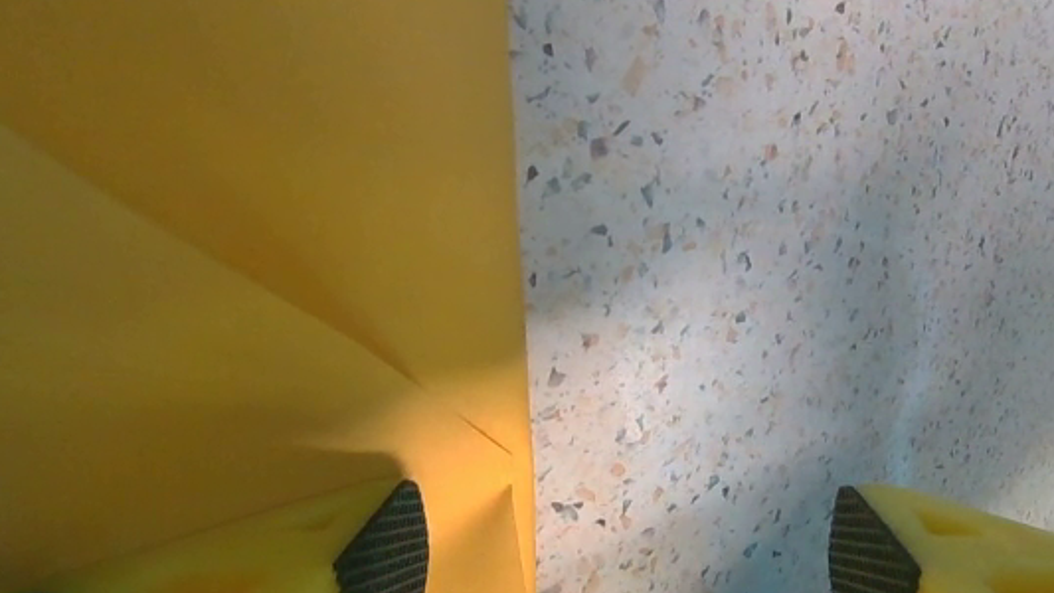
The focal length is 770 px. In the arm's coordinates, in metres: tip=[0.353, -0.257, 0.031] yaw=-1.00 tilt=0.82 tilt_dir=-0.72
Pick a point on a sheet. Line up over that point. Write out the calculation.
Sheet: at (242, 261)
Going straight down, the gripper lands at: (526, 459)
Offset right in the picture ≈ -0.033 m
Offset up in the picture ≈ 0.037 m
Picture right, in the arm's axes = (cos(yaw), sin(yaw)) = (cos(-1.00), sin(-1.00)) = (0.540, -0.841)
Picture up, in the arm's axes = (-sin(yaw), cos(yaw)) = (0.841, 0.540)
Move = offset right · picture right + offset up · picture up = -0.033 · (0.540, -0.841) + 0.037 · (0.841, 0.540) = (0.013, 0.048) m
Goal = tip + move = (0.353, -0.257) + (0.013, 0.048) = (0.366, -0.209) m
Length of the move = √(0.013² + 0.048²) = 0.050 m
Lined up to begin with (within 0.02 m)? 0.050 ≥ 0.02, so no
